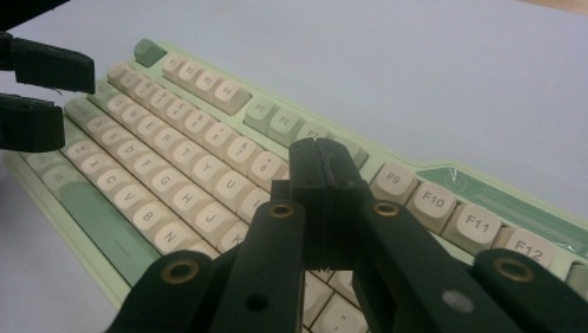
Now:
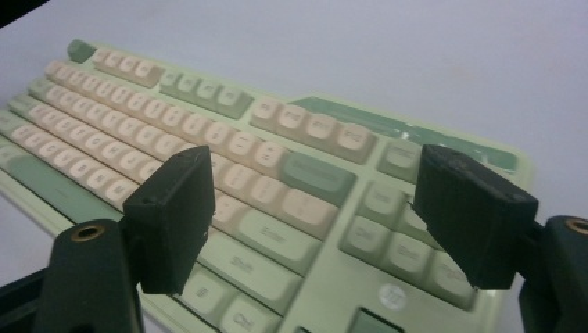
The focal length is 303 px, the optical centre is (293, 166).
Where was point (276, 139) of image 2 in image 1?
hidden
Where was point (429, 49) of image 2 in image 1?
[576, 106]
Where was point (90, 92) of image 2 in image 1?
[160, 110]
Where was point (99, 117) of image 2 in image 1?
[169, 146]
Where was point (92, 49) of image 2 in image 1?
[162, 52]
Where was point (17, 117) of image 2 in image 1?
[74, 127]
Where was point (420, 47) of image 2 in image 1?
[564, 102]
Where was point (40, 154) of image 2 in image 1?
[99, 186]
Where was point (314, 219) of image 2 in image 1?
out of view
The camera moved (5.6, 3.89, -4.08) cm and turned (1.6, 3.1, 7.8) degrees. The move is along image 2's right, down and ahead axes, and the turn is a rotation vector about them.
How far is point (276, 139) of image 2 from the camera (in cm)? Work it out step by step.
Same point in image 1: hidden, so can't triangulate
Depth by eye ≈ 17.8 cm
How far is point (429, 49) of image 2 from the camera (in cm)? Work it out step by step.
Same point in image 1: (576, 106)
Lens distortion: small
Corrected for the turn = (576, 106) rotated by (-1.6, -3.1, -7.8) degrees = (536, 83)
Disparity in x = 536 - 429 = 107 px
Pixels from centre = 536 - 293 = 243 px
Depth = (focal length * move right - pixels from centre * move ahead) / disparity = (303 * 5.6 - 243 * (-4.08)) / 107 = (1696.8 - (-991.44)) / 107 = 2688.24 / 107 = 25.1 cm
